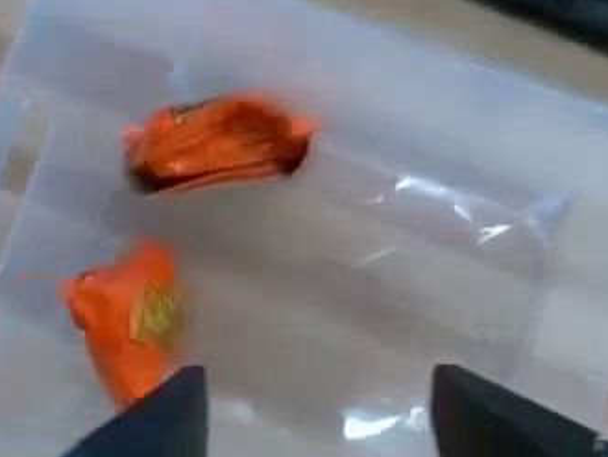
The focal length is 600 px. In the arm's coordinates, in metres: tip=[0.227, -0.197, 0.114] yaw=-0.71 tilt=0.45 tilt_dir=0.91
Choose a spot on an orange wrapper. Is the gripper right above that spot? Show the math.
Orange wrapper: pixel (121, 298)
Spot straight below the gripper: (310, 366)
Offset right in the image ≈ -0.060 m
Offset up in the image ≈ 0.021 m
Image right, in the arm's axes = (cos(yaw), sin(yaw)) = (cos(-0.71), sin(-0.71)) = (0.758, -0.652)
Image up, in the arm's axes = (-sin(yaw), cos(yaw)) = (0.652, 0.758)
Move = offset right · image right + offset up · image up = -0.060 · (0.758, -0.652) + 0.021 · (0.652, 0.758) = (-0.032, 0.055) m
Target = tip + move = (0.227, -0.197) + (-0.032, 0.055) = (0.195, -0.142) m
Distance to move = √((-0.032)² + 0.055²) = 0.064 m
Lined up (within 0.02 m)? 0.064 ≥ 0.02, so no
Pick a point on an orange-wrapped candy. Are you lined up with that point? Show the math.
Orange-wrapped candy: pixel (222, 139)
Spot straight below the gripper: (310, 366)
Offset right in the image ≈ -0.032 m
Offset up in the image ≈ 0.080 m
Image right, in the arm's axes = (cos(yaw), sin(yaw)) = (cos(-0.71), sin(-0.71)) = (0.758, -0.652)
Image up, in the arm's axes = (-sin(yaw), cos(yaw)) = (0.652, 0.758)
Move = offset right · image right + offset up · image up = -0.032 · (0.758, -0.652) + 0.080 · (0.652, 0.758) = (0.028, 0.082) m
Target = tip + move = (0.227, -0.197) + (0.028, 0.082) = (0.255, -0.115) m
Distance to move = √(0.028² + 0.082²) = 0.087 m
Lined up (within 0.02 m)? 0.087 ≥ 0.02, so no
